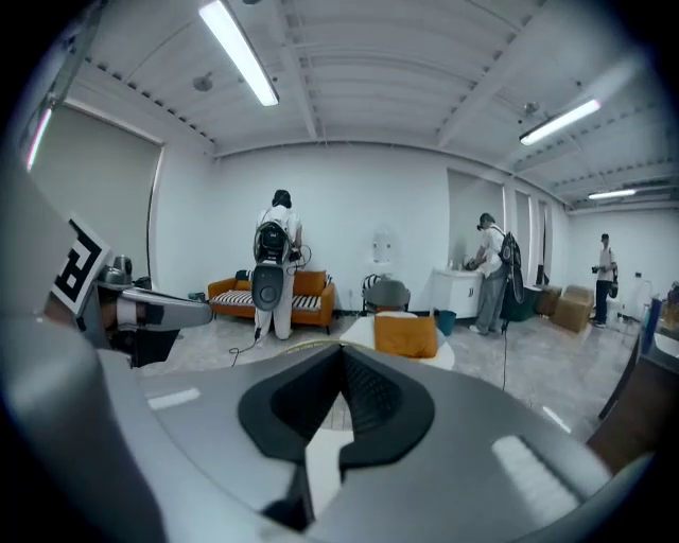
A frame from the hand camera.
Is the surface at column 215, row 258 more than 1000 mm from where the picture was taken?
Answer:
yes
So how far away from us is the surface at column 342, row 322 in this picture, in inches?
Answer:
Its depth is about 87.1 in.
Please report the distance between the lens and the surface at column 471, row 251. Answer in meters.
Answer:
Roughly 2.311 m.
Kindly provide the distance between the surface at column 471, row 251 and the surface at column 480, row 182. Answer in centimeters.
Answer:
My estimate is 133.9 cm.
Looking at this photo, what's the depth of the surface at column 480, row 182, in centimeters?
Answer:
The camera is 220.8 cm from the surface at column 480, row 182.
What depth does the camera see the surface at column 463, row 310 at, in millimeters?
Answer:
Somewhere near 1912 mm.
